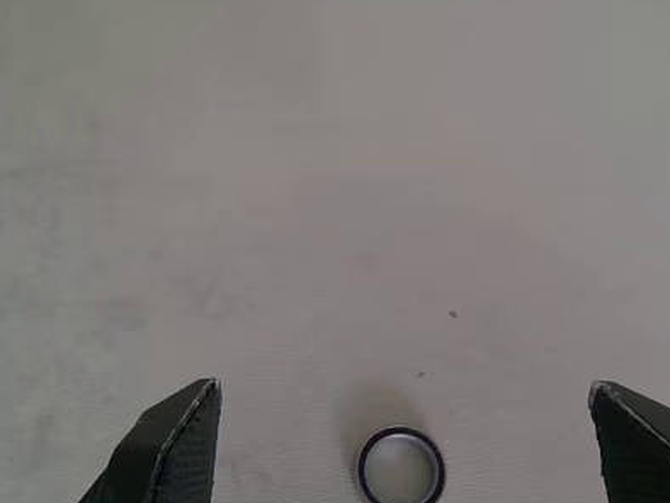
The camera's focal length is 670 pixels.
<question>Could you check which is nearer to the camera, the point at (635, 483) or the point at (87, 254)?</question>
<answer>The point at (635, 483).</answer>
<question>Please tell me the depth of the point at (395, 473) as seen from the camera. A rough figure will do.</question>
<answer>0.19 metres.</answer>
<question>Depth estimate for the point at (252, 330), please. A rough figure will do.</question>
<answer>0.20 metres.</answer>
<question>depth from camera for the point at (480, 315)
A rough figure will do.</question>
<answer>0.21 metres.</answer>
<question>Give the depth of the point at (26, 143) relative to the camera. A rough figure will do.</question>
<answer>0.21 metres.</answer>
